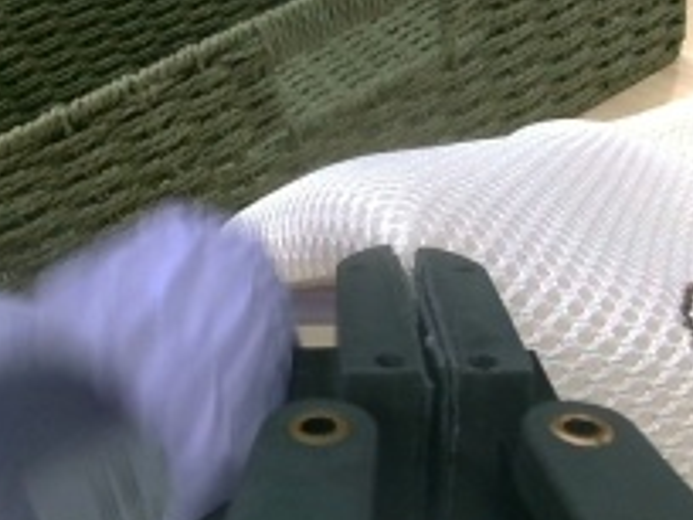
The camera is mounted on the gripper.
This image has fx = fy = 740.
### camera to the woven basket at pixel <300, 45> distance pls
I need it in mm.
294mm

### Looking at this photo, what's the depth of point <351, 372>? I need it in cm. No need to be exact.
8cm

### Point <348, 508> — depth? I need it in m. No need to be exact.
0.06m

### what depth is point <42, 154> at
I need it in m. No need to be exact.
0.27m

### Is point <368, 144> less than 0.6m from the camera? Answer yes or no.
Yes

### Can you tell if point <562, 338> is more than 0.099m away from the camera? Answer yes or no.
Yes

